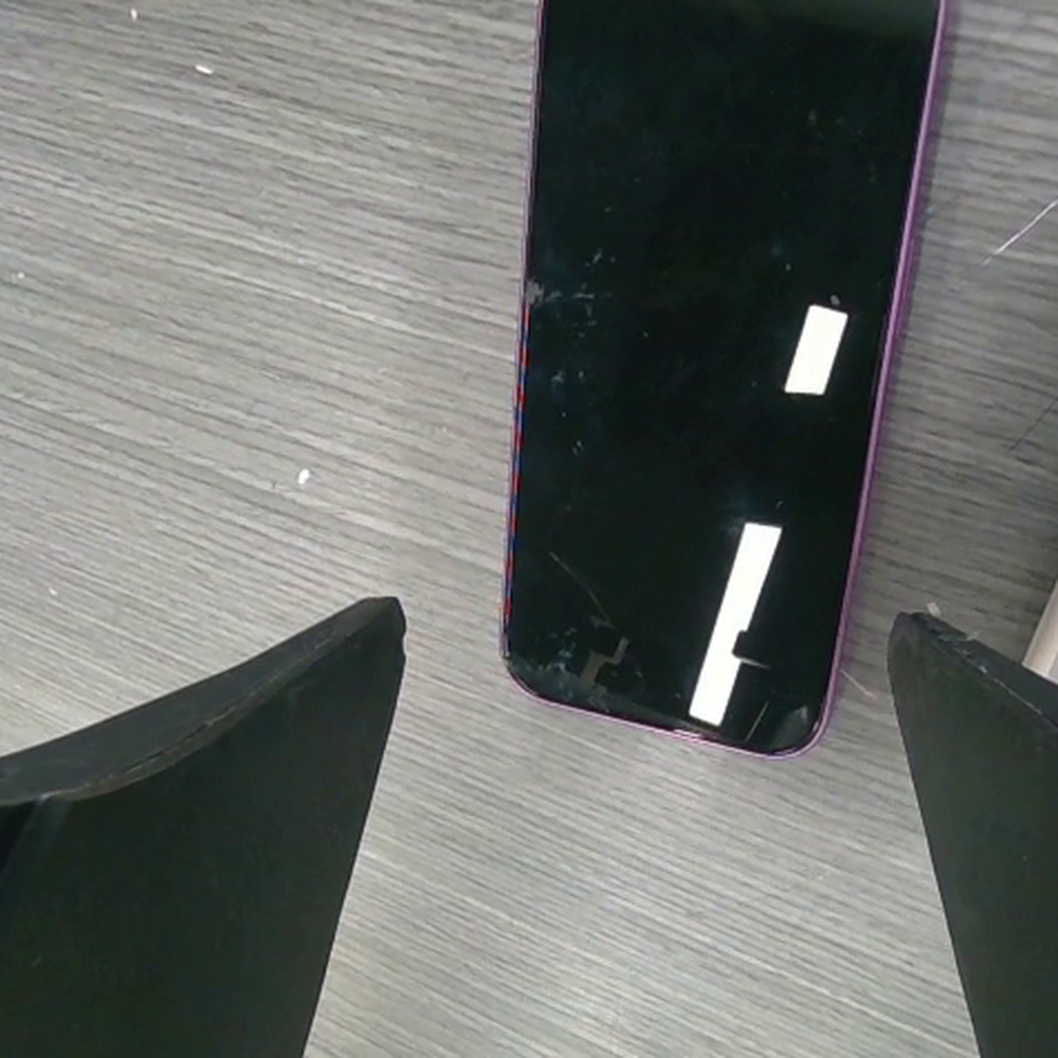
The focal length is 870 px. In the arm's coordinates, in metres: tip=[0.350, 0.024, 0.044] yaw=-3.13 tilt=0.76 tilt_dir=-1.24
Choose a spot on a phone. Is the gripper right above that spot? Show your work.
Phone: at (730, 138)
Spot straight below the gripper: (681, 594)
Error right in the picture ≈ 0.009 m
Error up in the picture ≈ 0.086 m
Picture right, in the arm's axes = (cos(yaw), sin(yaw)) = (cos(-3.13), sin(-3.13)) = (-1.000, -0.012)
Picture up, in the arm's axes = (-sin(yaw), cos(yaw)) = (0.012, -1.000)
Move = error right × picture right + error up × picture up = 0.009 × (-1.000, -0.012) + 0.086 × (0.012, -1.000) = (-0.008, -0.086) m
Target = tip + move = (0.350, 0.024) + (-0.008, -0.086) = (0.342, -0.062) m
Distance to move = √((-0.008)² + (-0.086)²) = 0.086 m
Lined up (within 0.02 m)? 0.086 ≥ 0.02, so no
